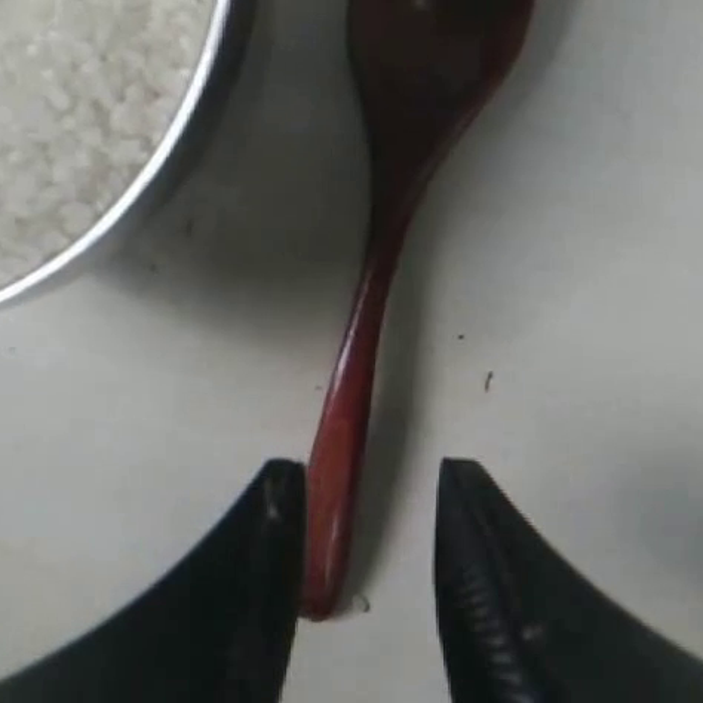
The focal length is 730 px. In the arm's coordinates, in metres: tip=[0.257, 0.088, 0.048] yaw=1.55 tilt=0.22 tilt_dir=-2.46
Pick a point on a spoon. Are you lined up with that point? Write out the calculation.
Spoon: at (430, 51)
Going straight down, the gripper lands at: (408, 399)
Gap right in the picture ≈ 0.003 m
Gap up in the picture ≈ 0.081 m
Picture right, in the arm's axes = (cos(yaw), sin(yaw)) = (cos(1.55), sin(1.55)) = (0.021, 1.000)
Picture up, in the arm's axes = (-sin(yaw), cos(yaw)) = (-1.000, 0.021)
Move = gap right × picture right + gap up × picture up = 0.003 × (0.021, 1.000) + 0.081 × (-1.000, 0.021) = (-0.081, 0.005) m
Goal = tip + move = (0.257, 0.088) + (-0.081, 0.005) = (0.176, 0.093) m
Distance to move = √((-0.081)² + 0.005²) = 0.081 m
Lined up (within 0.02 m)? 0.081 ≥ 0.02, so no
